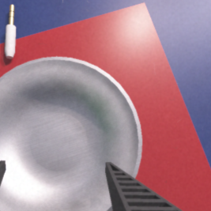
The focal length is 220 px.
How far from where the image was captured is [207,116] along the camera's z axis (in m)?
0.245

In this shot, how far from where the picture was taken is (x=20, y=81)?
21.0 cm

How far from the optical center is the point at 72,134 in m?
0.225

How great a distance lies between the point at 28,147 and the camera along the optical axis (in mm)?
218

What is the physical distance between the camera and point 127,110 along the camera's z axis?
0.669ft

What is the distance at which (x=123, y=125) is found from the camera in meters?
0.212

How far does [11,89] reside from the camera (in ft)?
0.687

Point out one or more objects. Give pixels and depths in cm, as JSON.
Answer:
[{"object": "plug", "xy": [10, 35], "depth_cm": 24.0}, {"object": "bowl", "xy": [54, 142], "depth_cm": 22.1}]
